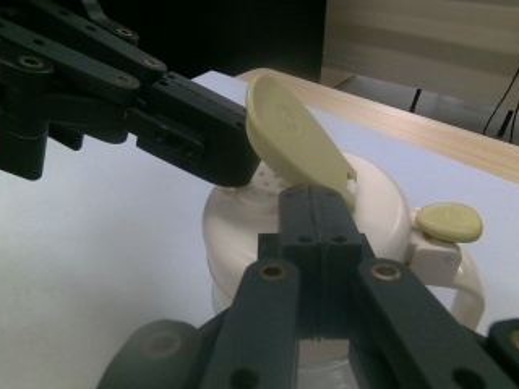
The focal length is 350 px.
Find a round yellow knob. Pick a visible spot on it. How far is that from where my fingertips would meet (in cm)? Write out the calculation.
Where the fingertips would meet: at (303, 214), depth ≈ 11.2 cm
Round yellow knob: at (450, 221), depth ≈ 12.2 cm
Ahead = object depth − fingertip depth = 12.2 − 11.2 = 1.0 cm
Right of the fingertips ≈ 5.2 cm
Down from the fingertips ≈ 0.3 cm
Distance = √(ahead² + right² + down²) = √(1.0² + 5.2² + 0.3²) = 5.3 cm
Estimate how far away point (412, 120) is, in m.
0.442
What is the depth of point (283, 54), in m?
1.227
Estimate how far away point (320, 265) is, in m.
0.071
